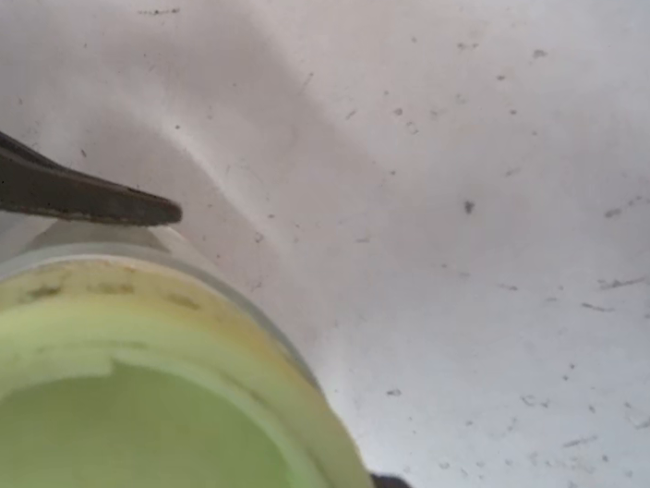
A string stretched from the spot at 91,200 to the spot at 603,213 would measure 120mm.
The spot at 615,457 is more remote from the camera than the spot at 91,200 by 61mm.
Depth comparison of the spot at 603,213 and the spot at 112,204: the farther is the spot at 603,213.
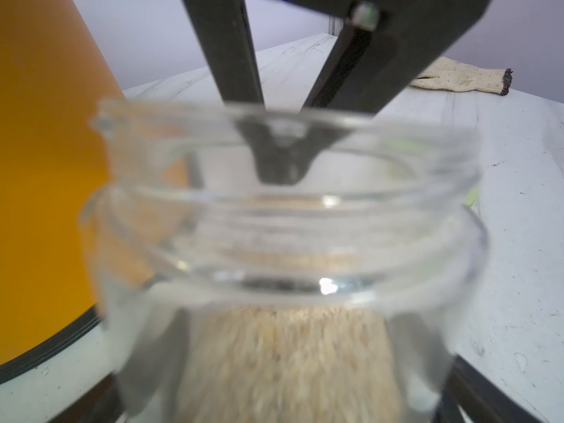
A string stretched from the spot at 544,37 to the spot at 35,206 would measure 626mm.
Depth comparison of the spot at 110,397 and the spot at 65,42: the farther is the spot at 65,42.
